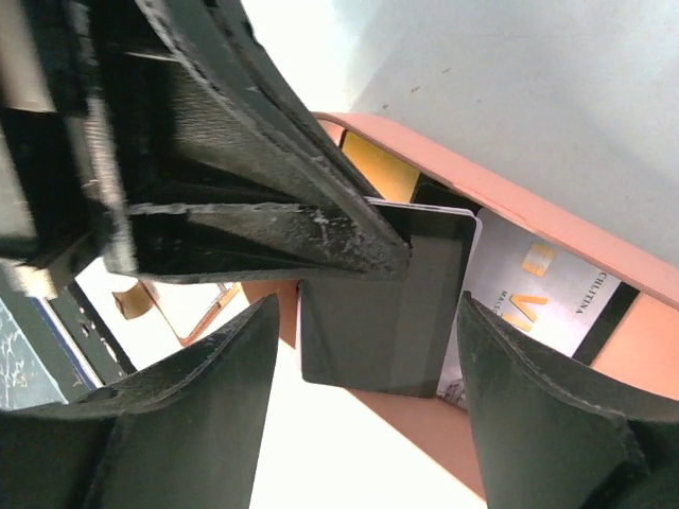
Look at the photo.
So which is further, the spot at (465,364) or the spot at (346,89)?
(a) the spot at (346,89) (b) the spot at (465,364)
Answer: a
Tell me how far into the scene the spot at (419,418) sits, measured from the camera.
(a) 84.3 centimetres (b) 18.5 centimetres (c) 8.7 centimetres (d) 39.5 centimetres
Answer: b
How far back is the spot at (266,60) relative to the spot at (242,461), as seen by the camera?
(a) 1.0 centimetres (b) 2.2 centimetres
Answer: b
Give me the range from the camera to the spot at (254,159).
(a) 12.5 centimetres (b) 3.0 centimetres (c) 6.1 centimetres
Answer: a
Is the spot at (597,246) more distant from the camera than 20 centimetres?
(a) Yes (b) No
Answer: b
